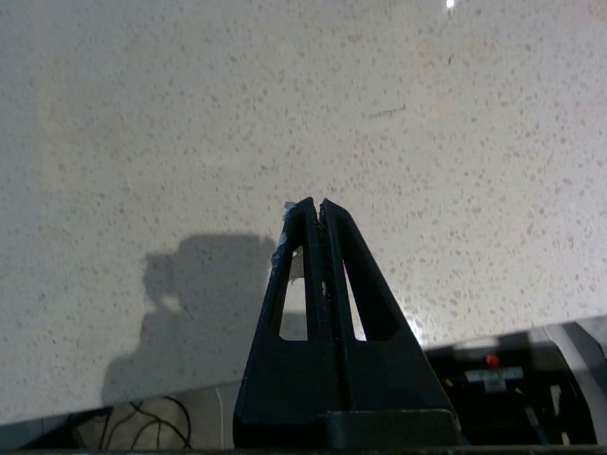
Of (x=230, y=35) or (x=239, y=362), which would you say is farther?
(x=230, y=35)

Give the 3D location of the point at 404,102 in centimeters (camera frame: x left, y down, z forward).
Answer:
(-6.5, -8.1, 26.8)

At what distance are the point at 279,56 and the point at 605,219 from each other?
228mm

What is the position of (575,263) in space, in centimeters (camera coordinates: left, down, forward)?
(-16.2, 2.2, 24.8)

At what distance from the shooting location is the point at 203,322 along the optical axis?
0.790ft

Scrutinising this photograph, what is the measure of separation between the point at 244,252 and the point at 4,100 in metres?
0.199

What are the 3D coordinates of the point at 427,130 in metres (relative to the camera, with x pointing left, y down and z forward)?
(-0.079, -0.062, 0.264)

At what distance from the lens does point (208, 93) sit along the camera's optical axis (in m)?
0.268

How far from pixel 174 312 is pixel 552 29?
0.307 metres

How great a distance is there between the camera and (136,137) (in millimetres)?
262

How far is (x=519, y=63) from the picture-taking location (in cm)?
27.3

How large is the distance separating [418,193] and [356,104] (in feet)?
0.232

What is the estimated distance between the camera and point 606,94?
0.269 meters

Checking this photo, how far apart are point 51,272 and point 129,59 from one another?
15.1cm

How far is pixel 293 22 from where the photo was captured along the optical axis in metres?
0.277

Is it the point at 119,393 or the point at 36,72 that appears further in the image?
the point at 36,72

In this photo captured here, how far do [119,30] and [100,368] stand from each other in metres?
0.226

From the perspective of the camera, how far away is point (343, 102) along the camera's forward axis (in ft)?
0.880

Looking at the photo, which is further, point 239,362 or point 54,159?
point 54,159

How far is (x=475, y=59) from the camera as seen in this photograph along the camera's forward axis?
0.898 feet

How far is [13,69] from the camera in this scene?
0.884 ft
